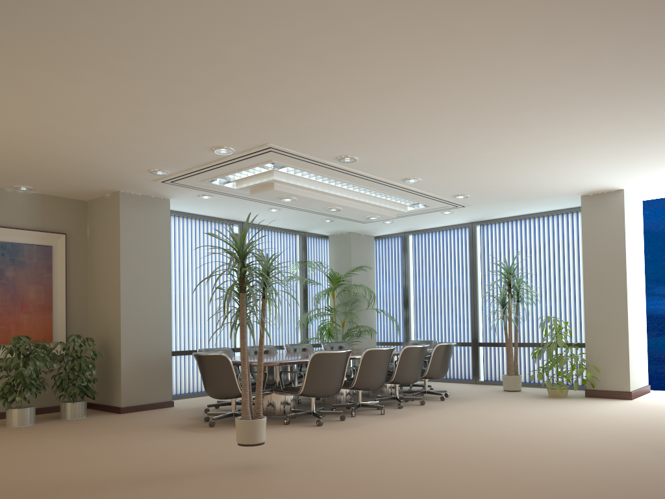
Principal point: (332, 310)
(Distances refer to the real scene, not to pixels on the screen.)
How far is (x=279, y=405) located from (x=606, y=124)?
479 cm

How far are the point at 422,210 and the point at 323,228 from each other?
2.32 m

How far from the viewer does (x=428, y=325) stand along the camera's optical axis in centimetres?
1151

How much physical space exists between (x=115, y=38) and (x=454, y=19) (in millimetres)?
2188

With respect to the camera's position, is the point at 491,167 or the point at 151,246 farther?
the point at 151,246

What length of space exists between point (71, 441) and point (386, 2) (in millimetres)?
5019

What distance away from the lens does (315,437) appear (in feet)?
19.2

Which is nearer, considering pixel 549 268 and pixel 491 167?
pixel 491 167

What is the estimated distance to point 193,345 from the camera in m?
9.56

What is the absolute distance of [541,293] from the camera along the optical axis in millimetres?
10070

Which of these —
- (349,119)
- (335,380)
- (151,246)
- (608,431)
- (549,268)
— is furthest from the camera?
(549,268)

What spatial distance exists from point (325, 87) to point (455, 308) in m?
7.25

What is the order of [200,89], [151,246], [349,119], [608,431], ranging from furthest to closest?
[151,246] → [608,431] → [349,119] → [200,89]

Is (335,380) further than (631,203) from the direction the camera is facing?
No

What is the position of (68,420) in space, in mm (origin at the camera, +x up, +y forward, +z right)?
(-1393, 7241, -3338)

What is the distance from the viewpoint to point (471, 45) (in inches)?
155

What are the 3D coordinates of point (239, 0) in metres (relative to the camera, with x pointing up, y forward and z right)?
(1.81, 3.34, -0.54)

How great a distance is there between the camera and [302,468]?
4.60 m

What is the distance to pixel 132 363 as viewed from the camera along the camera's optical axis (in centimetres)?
790

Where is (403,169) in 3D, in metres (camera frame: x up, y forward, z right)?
(1.73, 7.02, 0.87)

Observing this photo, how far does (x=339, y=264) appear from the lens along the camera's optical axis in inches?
465

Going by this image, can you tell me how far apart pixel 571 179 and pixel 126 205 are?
19.8 feet

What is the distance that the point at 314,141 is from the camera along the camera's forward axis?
5901 millimetres
